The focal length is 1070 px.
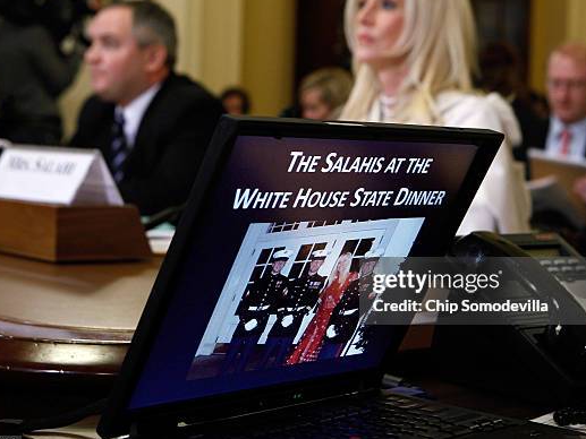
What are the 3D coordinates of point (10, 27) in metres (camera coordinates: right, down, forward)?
(-1.30, -0.89, 4.91)

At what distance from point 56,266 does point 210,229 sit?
879mm

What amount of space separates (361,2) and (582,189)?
4.09ft

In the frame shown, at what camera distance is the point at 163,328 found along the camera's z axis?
828 mm

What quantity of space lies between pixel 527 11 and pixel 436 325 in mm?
6291

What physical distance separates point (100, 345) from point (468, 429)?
370mm

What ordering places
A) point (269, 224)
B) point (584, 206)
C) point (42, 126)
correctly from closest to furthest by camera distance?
1. point (269, 224)
2. point (584, 206)
3. point (42, 126)

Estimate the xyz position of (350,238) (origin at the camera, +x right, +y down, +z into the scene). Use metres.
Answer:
(0.05, 0.02, 0.94)

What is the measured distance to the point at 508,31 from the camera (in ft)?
23.6

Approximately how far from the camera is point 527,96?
17.9 feet

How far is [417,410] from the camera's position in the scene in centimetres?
98

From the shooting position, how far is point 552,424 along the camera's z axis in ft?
3.33

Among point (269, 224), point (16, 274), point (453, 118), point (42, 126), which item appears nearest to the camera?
point (269, 224)

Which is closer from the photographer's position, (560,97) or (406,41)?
(406,41)

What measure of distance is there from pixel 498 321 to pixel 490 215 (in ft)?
4.23

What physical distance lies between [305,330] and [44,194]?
0.96 m

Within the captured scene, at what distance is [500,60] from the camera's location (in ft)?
15.9

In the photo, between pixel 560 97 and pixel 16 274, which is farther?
pixel 560 97

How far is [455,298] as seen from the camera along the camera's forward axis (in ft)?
3.74

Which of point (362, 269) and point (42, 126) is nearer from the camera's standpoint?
point (362, 269)

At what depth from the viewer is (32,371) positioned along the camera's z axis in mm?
1039

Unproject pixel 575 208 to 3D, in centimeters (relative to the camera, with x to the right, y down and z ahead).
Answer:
(90, -3, 341)

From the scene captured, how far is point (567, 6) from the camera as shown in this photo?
6.94m
